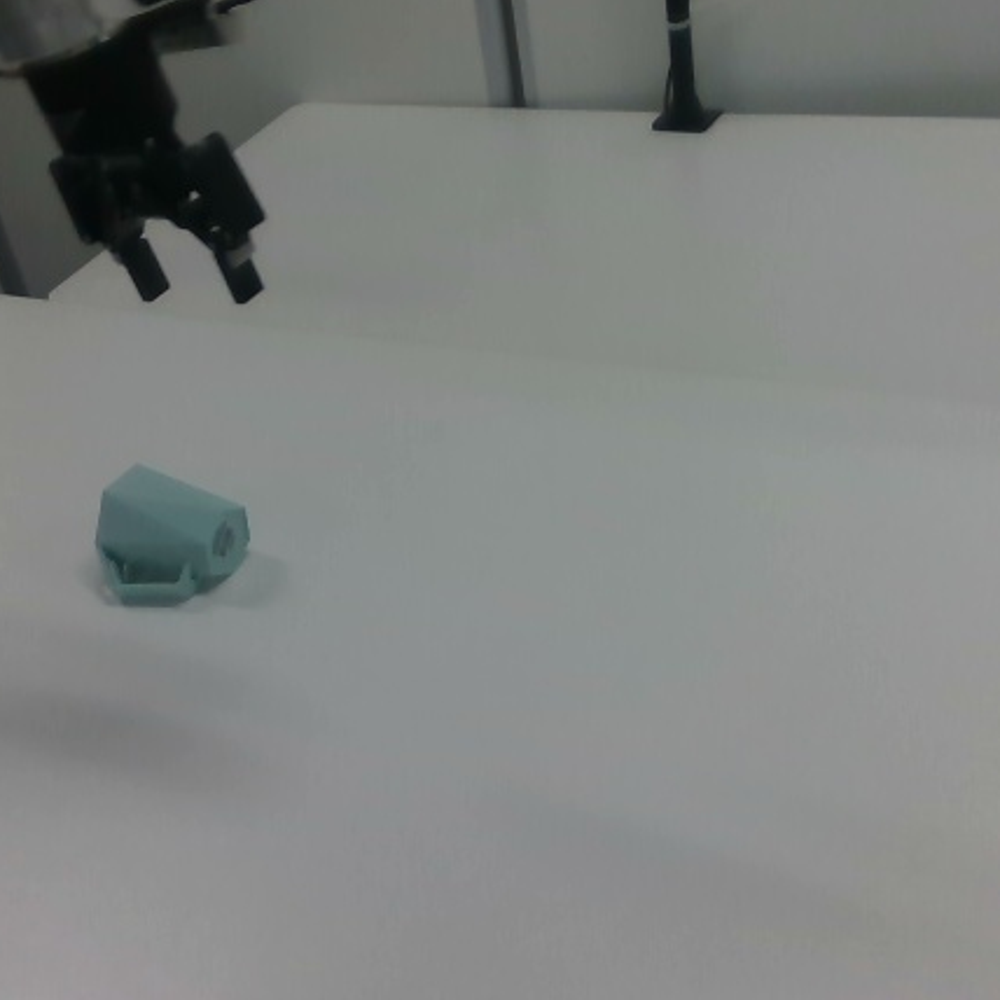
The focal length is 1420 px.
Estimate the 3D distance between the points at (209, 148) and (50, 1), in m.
0.115
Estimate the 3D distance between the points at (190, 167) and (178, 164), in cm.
3.8
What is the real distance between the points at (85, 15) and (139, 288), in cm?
19.6
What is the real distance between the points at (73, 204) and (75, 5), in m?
0.160
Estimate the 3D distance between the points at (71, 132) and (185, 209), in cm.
7.7
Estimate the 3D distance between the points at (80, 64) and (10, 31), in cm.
6.4
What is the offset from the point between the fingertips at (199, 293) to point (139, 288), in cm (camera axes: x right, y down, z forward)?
-4.3, -0.5, 1.7
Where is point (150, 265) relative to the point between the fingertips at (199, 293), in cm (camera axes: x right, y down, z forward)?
-3.6, -2.1, 2.1
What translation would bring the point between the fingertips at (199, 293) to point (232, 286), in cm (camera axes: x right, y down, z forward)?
2.8, 0.0, -4.2
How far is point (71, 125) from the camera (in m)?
0.818
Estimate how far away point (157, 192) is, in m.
0.842
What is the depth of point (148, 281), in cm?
92.8
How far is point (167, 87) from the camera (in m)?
0.840
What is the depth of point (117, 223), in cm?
89.2
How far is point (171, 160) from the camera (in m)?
0.832
